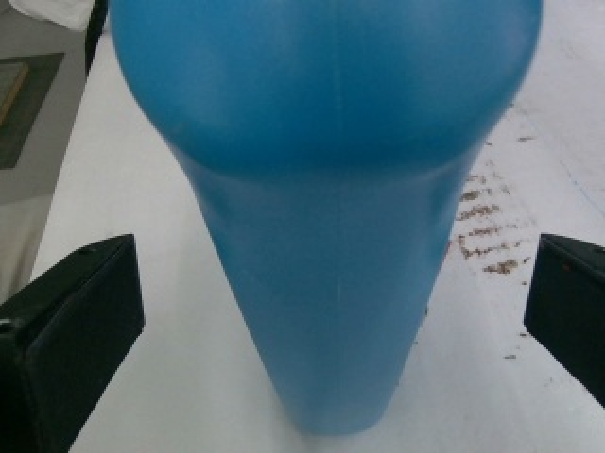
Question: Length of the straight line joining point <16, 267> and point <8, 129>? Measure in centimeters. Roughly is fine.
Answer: 116

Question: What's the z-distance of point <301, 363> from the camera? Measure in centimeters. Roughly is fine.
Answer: 11

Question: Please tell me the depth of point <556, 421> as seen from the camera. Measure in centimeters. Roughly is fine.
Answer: 16

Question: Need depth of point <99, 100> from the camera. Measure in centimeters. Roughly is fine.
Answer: 30

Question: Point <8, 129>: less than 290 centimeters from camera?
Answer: Yep

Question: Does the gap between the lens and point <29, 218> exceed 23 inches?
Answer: Nope

